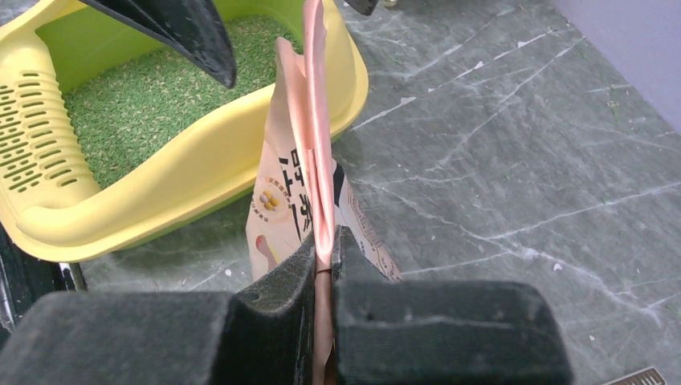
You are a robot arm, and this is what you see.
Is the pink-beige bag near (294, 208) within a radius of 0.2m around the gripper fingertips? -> Yep.
